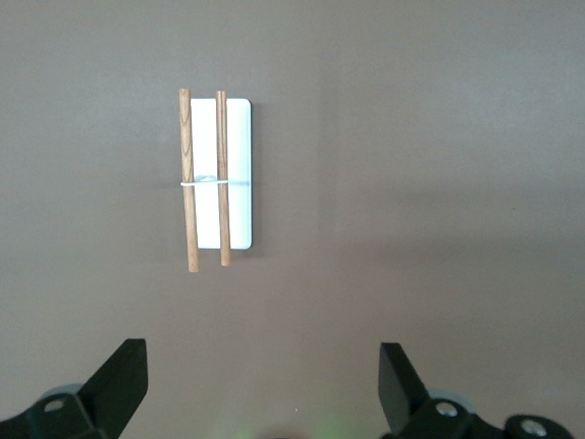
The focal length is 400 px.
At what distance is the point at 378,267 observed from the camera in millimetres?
662

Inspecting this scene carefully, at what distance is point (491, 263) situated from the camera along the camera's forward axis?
2.148 ft

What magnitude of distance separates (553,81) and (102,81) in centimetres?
70.2

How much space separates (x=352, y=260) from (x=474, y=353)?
0.894 feet

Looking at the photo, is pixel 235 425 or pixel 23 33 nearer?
pixel 23 33

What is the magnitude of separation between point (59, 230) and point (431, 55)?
669 millimetres

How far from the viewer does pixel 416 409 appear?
0.378ft

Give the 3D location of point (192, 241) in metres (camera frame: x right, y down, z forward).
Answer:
(-0.135, 0.030, 0.529)

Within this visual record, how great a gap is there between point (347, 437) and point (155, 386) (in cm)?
36.1

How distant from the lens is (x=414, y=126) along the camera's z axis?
0.618 m

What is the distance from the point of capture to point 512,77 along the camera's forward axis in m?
0.601

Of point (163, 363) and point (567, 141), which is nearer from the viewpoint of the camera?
point (567, 141)

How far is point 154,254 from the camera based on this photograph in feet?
2.193

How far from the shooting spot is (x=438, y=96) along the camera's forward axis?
1.998 feet

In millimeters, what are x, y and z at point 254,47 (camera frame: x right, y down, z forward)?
(-59, -265, 602)

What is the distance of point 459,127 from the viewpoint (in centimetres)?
61.7

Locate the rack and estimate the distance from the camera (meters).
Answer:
(220, 175), 0.550 meters
